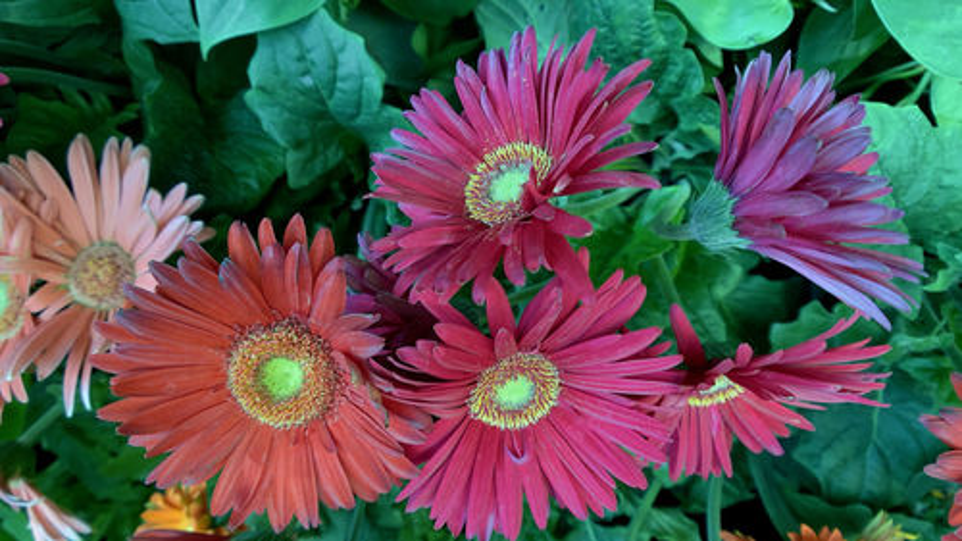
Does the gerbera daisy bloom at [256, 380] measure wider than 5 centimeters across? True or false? true
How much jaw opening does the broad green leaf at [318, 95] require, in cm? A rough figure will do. around 5 centimeters
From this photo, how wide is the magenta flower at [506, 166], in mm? around 93 millimeters
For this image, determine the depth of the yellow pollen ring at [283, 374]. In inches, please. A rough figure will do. around 13 inches
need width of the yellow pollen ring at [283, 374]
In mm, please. around 37 millimeters
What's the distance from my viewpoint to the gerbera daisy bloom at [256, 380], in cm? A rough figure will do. around 33 centimeters
